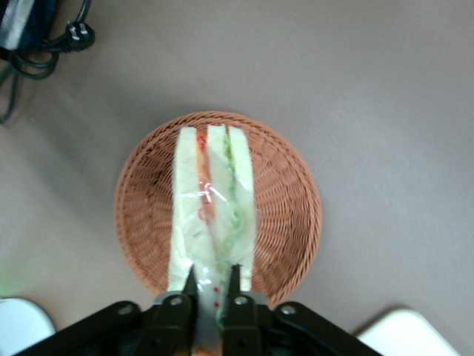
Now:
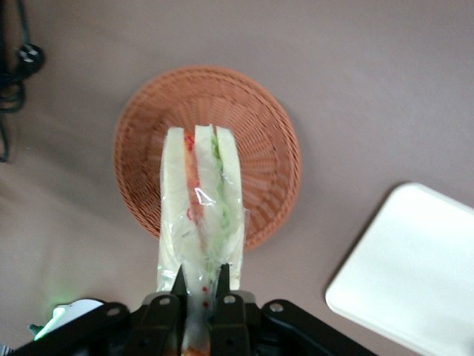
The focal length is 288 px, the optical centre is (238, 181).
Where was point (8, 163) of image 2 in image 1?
[4, 126]
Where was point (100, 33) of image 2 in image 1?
[160, 42]
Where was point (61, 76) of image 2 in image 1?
[102, 65]
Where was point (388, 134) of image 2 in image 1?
[407, 254]
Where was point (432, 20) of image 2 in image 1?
out of view
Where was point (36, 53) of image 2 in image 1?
[86, 33]
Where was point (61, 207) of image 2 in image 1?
[41, 192]
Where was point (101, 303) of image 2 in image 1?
[39, 310]
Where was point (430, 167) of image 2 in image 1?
[436, 302]
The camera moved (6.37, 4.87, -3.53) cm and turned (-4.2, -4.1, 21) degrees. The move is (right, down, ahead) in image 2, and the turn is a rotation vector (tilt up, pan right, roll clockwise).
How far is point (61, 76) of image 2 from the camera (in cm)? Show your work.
In image 1: (102, 65)
Lens distortion: small
Without the rotation = (102, 65) rotated by (4.2, 4.1, -21) degrees = (87, 98)
Shift in x = 87 - 61 = 26 px
Pixels from centre = 87 - 238 = -151 px
Depth = (focal length * move right - pixels from centre * move ahead) / shift = (288 * 6.37 - (-151) * (-3.53)) / 26 = (1834.56 - 533.03) / 26 = 1301.53 / 26 = 50.1 cm
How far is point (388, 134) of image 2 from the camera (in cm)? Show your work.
In image 1: (407, 254)
Lens distortion: small
Without the rotation = (407, 254) rotated by (4.2, 4.1, -21) degrees = (446, 164)
Shift in x = 446 - 388 = 58 px
Pixels from centre = 446 - 238 = 208 px
Depth = (focal length * move right - pixels from centre * move ahead) / shift = (288 * 6.37 - 208 * (-3.53)) / 58 = (1834.56 - (-734.24)) / 58 = 2568.8 / 58 = 44.3 cm
